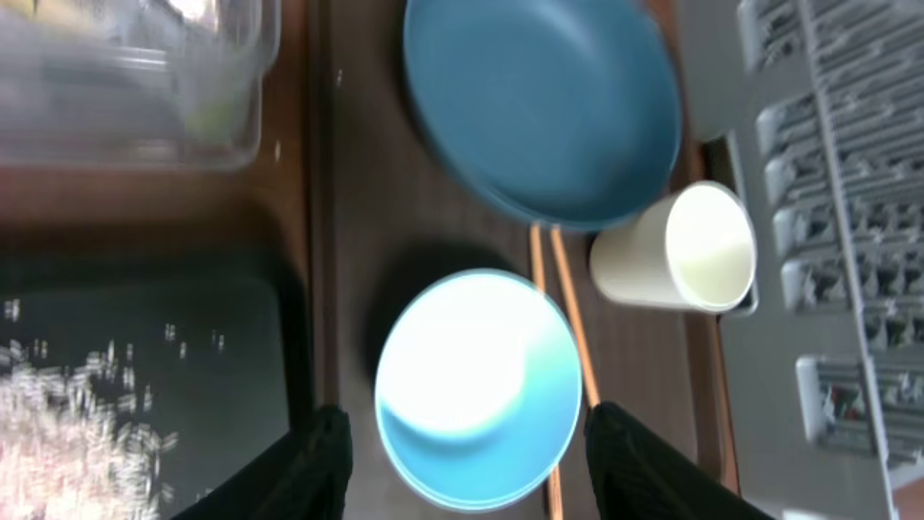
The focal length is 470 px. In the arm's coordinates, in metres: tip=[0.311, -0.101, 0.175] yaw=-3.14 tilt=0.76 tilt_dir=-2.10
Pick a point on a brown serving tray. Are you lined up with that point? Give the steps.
Brown serving tray: pixel (402, 228)
Going straight down, the gripper lands at: (320, 374)
Offset right in the picture ≈ 0.042 m
Offset up in the picture ≈ 0.086 m
Picture right, in the arm's axes = (cos(yaw), sin(yaw)) = (cos(-3.14), sin(-3.14)) = (-1.000, -0.002)
Picture up, in the arm's axes = (-sin(yaw), cos(yaw)) = (0.002, -1.000)
Move = offset right × picture right + offset up × picture up = 0.042 × (-1.000, -0.002) + 0.086 × (0.002, -1.000) = (-0.042, -0.086) m
Target = tip + move = (0.311, -0.101) + (-0.042, -0.086) = (0.269, -0.187) m
Distance to move = √((-0.042)² + (-0.086)²) = 0.096 m
Lined up (within 0.02 m)? 0.096 ≥ 0.02, so no
